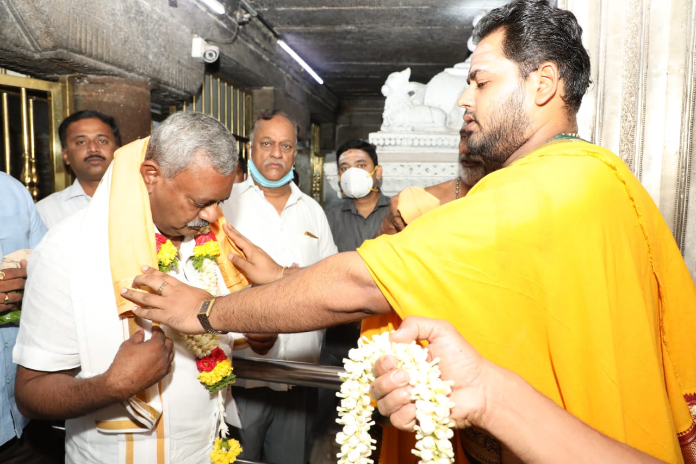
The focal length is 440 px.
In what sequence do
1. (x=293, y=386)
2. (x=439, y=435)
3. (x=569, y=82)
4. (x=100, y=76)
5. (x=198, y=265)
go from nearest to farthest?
(x=439, y=435) < (x=569, y=82) < (x=198, y=265) < (x=293, y=386) < (x=100, y=76)

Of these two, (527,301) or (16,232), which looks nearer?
(527,301)

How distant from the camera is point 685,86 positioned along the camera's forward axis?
1.97 metres

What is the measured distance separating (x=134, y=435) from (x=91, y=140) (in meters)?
2.44

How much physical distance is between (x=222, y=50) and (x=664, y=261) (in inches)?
225

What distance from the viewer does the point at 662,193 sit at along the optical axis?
6.65ft

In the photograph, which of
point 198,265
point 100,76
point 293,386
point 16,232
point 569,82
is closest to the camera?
point 569,82

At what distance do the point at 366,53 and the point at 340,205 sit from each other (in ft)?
16.4

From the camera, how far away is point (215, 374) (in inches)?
68.3

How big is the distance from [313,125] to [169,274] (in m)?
10.2

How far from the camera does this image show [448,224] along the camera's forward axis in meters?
1.07

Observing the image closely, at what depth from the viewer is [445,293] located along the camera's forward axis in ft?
3.50

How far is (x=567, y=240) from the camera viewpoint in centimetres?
107

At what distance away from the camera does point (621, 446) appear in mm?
869

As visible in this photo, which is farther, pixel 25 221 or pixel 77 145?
pixel 77 145

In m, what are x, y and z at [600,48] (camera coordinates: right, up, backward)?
(1.24, 0.90, -2.14)

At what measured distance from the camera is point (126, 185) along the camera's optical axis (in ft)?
5.34

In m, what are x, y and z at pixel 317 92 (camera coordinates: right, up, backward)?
(-0.72, 3.32, -10.40)

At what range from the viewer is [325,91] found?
36.0ft

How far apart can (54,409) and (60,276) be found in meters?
0.45

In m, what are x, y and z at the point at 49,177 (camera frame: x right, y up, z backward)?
(-2.82, 0.52, -4.12)

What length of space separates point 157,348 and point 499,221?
3.93 feet

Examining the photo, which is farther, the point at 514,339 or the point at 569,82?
the point at 569,82
